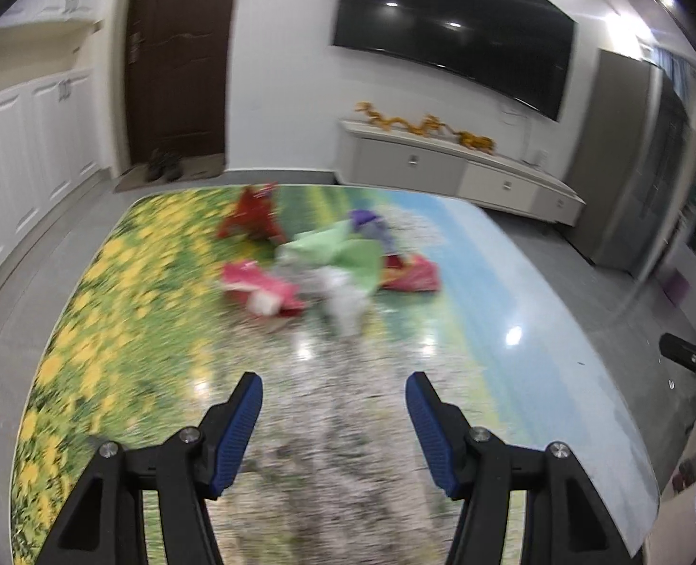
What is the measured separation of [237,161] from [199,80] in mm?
866

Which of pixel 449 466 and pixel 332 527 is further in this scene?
pixel 332 527

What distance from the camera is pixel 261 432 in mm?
157

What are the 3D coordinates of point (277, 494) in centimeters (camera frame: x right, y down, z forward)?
(-3.8, 11.8, 12.9)

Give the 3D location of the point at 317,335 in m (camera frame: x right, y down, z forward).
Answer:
(-0.024, 0.041, 0.224)

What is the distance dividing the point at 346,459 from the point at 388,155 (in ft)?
4.446

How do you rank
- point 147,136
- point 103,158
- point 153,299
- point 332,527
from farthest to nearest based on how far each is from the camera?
1. point 147,136
2. point 103,158
3. point 153,299
4. point 332,527

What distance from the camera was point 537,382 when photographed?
0.214 m

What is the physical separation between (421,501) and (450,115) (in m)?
1.807

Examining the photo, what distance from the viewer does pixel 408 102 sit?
137.4 cm

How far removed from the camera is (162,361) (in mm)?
180

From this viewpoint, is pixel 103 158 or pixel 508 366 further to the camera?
pixel 103 158

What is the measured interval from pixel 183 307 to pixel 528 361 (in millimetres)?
318

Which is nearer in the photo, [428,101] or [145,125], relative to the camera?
[428,101]

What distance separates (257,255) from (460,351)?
216 millimetres

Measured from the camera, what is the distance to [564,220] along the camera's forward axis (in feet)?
5.618

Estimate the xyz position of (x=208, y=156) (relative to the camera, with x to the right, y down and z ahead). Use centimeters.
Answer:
(-103.7, -97.1, 188.5)

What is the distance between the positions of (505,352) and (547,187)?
6.106 ft

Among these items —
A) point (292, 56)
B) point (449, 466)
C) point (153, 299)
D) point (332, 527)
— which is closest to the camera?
point (449, 466)

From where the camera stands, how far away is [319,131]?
1430mm

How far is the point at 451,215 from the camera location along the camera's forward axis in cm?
44.3

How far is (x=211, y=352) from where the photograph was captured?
0.195m

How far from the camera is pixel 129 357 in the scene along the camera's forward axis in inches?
6.87
